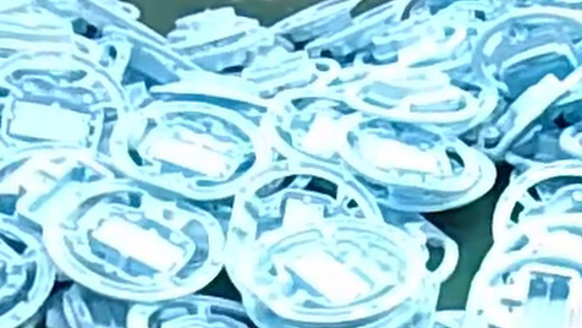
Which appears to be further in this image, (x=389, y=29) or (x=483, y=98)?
(x=389, y=29)

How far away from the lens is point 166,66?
831 mm

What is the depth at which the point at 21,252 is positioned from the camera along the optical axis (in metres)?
0.620

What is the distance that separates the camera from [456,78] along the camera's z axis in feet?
2.660

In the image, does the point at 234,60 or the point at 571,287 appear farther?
the point at 234,60

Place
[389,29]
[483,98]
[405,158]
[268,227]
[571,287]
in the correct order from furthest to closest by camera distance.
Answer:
[389,29] → [483,98] → [405,158] → [268,227] → [571,287]

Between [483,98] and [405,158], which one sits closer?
[405,158]

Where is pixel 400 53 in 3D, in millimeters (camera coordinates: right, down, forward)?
(97, -98, 839)

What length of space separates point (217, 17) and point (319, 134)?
27.1cm

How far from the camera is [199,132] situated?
0.713 metres

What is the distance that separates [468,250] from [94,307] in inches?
9.89

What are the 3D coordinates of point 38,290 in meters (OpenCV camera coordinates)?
(-0.147, 0.074, 0.591)

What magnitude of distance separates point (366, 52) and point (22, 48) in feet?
1.014

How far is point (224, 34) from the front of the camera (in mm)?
951

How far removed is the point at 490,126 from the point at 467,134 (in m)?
0.020

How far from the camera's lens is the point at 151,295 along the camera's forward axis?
1.888 ft

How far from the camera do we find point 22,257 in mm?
617

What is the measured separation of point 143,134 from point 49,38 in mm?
139

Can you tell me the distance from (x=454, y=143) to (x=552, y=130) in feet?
0.274

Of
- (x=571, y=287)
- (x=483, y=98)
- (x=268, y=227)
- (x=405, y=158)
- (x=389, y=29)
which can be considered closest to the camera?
(x=571, y=287)

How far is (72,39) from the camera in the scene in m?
0.801

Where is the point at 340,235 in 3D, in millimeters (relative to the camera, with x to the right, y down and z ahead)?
(31, 45, 599)

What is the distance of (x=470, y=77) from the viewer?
812 millimetres
